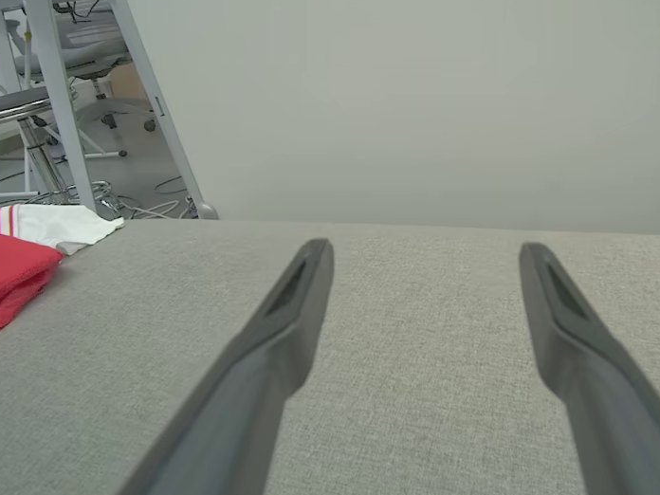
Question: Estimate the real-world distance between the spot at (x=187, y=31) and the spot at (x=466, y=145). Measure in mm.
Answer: 476

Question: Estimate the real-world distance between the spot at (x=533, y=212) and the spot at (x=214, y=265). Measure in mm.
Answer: 423

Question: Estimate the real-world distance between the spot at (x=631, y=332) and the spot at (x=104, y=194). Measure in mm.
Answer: 1672

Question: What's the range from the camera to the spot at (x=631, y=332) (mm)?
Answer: 268

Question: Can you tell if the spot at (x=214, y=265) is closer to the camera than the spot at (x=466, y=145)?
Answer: Yes

